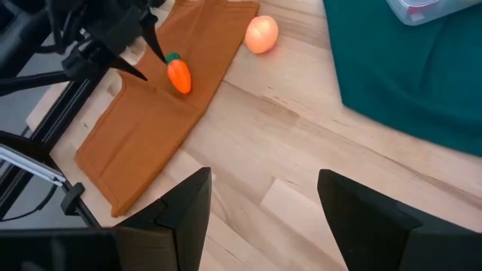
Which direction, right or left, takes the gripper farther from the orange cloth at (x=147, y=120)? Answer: Right
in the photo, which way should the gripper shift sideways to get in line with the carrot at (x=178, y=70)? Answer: Left
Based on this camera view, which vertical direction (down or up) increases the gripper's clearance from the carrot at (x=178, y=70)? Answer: Down
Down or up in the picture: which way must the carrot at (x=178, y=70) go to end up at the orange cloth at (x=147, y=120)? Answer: Down
